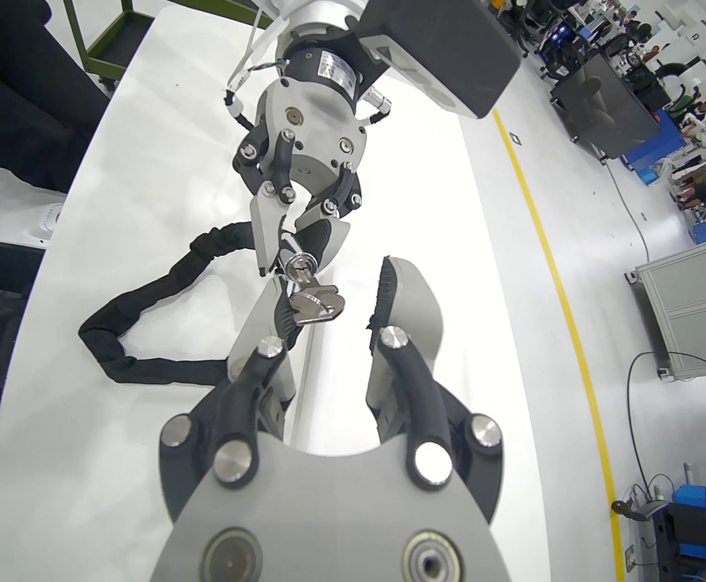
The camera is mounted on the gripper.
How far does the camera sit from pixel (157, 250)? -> 28.3 centimetres
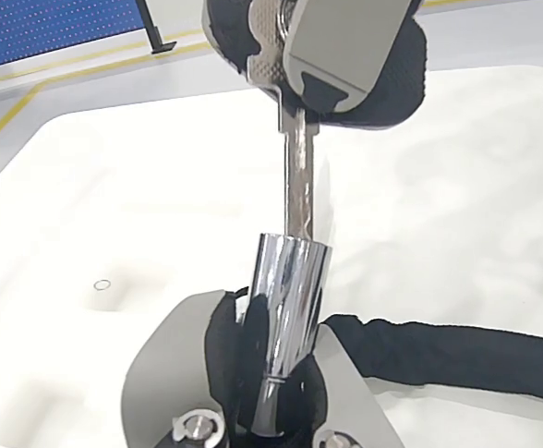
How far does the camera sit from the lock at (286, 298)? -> 11.1 centimetres
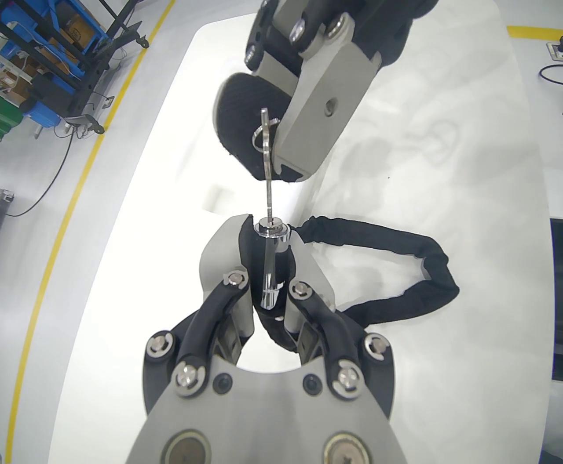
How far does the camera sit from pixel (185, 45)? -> 160.7 centimetres
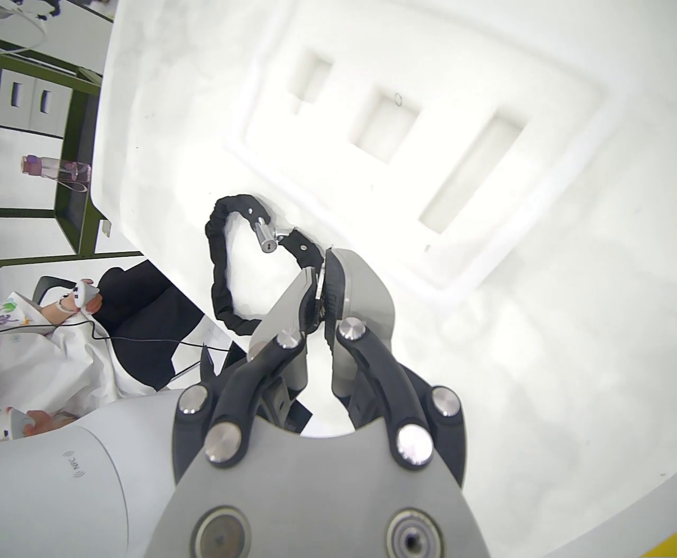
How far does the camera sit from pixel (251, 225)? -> 32.0 centimetres
